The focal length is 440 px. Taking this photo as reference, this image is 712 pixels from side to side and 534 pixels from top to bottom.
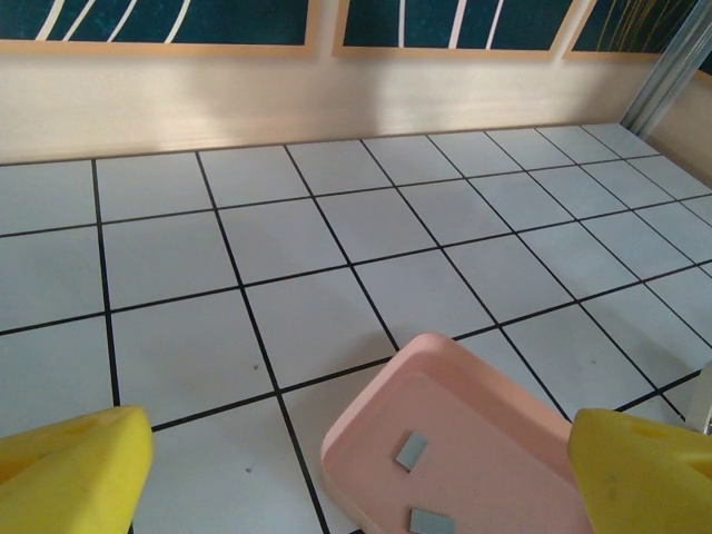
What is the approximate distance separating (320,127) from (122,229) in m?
0.256

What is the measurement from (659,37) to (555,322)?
0.552 meters

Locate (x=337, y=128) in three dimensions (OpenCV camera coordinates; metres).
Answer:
(-0.020, -0.172, 0.538)

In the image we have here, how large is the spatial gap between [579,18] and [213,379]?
626 mm

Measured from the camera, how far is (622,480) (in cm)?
7.7

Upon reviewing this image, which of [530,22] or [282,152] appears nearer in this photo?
[282,152]

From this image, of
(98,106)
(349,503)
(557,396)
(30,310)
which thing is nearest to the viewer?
(349,503)

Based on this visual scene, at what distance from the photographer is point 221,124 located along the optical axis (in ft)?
1.550

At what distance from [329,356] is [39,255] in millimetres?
246

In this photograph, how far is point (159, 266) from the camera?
1.192 ft

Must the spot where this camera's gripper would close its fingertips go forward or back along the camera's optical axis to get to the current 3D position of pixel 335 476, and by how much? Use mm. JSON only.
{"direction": "forward", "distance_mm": 179}

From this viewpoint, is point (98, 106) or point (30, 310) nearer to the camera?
point (30, 310)

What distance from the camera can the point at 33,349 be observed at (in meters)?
0.295

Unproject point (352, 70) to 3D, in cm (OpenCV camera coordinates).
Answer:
(-0.2, -22.3, 49.2)

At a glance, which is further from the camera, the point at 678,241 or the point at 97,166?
the point at 678,241

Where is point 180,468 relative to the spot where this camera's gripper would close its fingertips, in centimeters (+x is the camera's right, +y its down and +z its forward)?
(-10.5, 8.5, 16.8)

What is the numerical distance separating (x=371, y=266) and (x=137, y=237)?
0.207 m

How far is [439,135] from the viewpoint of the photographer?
1.981ft

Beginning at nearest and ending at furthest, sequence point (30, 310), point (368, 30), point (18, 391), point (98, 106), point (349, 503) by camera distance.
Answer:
1. point (349, 503)
2. point (18, 391)
3. point (30, 310)
4. point (98, 106)
5. point (368, 30)

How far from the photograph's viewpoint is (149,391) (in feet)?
0.954

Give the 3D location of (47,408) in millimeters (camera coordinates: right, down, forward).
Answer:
(-191, 87, 271)

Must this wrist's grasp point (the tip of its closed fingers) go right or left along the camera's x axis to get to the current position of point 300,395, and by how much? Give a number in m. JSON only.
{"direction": "left", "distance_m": 0.039}

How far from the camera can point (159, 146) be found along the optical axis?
1.513ft

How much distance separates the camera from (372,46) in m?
0.482

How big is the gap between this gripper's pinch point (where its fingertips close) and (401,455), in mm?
214

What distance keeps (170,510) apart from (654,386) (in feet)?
1.252

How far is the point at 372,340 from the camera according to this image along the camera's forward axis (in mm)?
351
